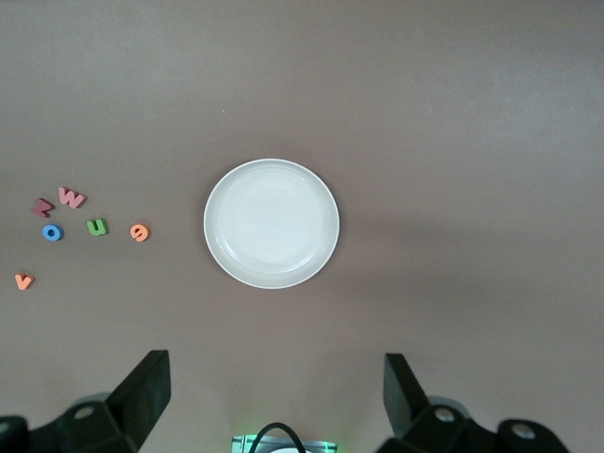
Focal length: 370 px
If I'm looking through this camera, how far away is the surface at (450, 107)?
52 cm.
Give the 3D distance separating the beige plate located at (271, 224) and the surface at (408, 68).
30 cm.
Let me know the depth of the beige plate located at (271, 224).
56 cm.
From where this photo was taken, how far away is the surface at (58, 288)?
58 cm.
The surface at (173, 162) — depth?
53 cm.
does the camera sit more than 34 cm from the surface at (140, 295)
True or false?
True.
